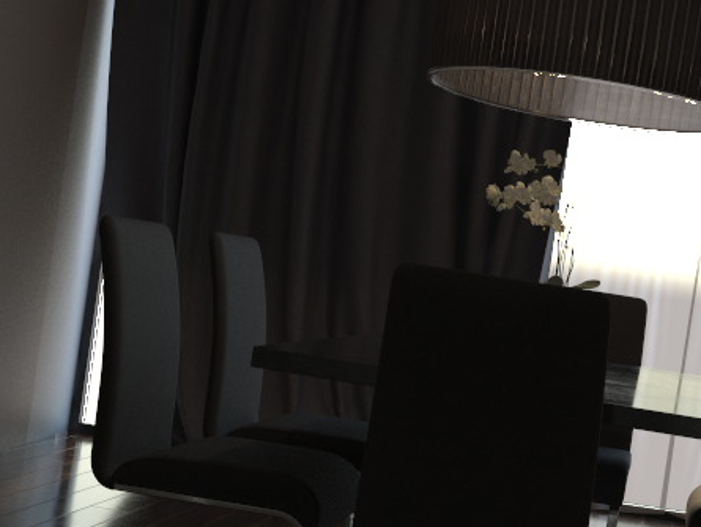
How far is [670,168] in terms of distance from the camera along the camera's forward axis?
5.94m

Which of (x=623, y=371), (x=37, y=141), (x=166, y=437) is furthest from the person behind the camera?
(x=37, y=141)

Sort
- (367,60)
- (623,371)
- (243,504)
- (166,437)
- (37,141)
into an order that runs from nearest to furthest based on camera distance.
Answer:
1. (243,504)
2. (166,437)
3. (623,371)
4. (37,141)
5. (367,60)

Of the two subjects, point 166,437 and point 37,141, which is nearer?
point 166,437

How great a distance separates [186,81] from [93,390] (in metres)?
1.44

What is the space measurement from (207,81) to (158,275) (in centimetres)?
286

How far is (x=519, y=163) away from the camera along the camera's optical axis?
121 inches

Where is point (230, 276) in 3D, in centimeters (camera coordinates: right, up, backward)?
(-31, -4, -378)

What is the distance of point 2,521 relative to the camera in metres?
4.40

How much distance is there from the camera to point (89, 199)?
6.22m

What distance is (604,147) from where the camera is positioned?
604cm

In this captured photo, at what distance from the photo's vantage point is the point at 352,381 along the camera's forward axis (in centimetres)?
267

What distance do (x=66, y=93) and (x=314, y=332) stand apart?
4.45 feet

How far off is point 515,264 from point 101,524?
222 cm

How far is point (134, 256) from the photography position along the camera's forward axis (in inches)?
124

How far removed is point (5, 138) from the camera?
5.28 m

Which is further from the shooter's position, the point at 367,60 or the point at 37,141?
the point at 367,60

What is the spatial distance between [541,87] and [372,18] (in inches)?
108

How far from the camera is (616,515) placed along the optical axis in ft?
12.8

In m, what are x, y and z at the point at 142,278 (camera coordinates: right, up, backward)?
(-0.45, -0.04, -3.17)

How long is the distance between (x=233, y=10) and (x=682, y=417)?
3.96 metres

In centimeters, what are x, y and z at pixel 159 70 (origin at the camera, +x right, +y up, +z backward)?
(-79, 82, -620)
